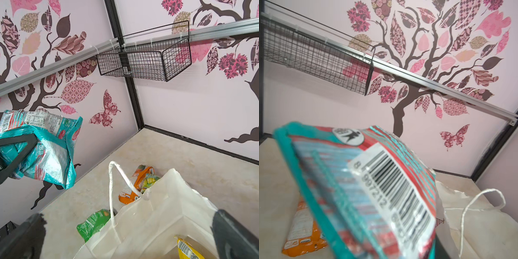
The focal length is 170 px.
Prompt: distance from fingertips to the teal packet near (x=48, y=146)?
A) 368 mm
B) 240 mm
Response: B)

